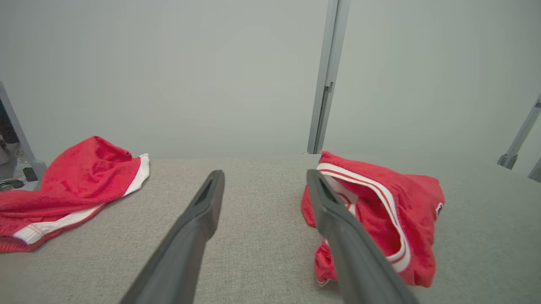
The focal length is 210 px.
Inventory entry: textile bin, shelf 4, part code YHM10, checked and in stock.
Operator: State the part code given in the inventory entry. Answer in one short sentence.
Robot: The part code is YHM10.
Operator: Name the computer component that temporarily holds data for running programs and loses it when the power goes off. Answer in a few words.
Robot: RAM (random-access memory)
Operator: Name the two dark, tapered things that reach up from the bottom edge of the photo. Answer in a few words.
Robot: Gripper fingers
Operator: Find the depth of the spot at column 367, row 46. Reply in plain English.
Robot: 67.1 cm or so.
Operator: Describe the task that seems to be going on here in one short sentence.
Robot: A gripper seems to be handling pieces of clothing, perhaps to pick up or fold them.
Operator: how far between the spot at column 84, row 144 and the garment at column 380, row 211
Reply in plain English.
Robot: I get 44.5 cm.
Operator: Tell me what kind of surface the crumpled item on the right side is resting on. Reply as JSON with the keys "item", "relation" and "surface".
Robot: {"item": "red cloth with white stripes", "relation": "on", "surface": "grey speckled tabletop"}
